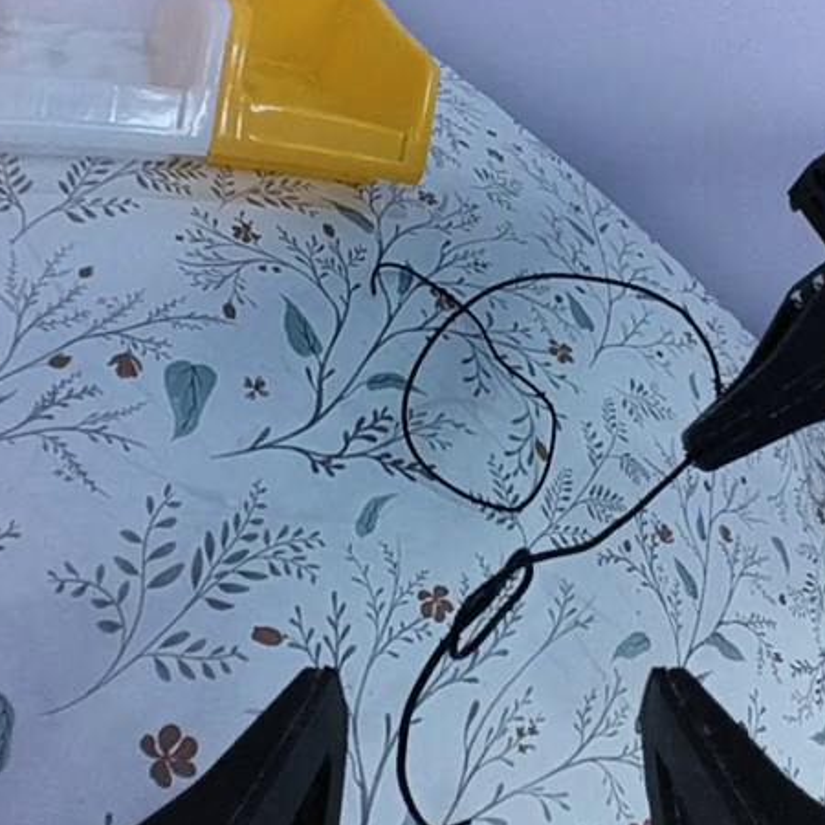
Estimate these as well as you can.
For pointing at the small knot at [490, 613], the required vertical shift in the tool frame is down.
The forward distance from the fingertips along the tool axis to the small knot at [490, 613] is 0.099 m.
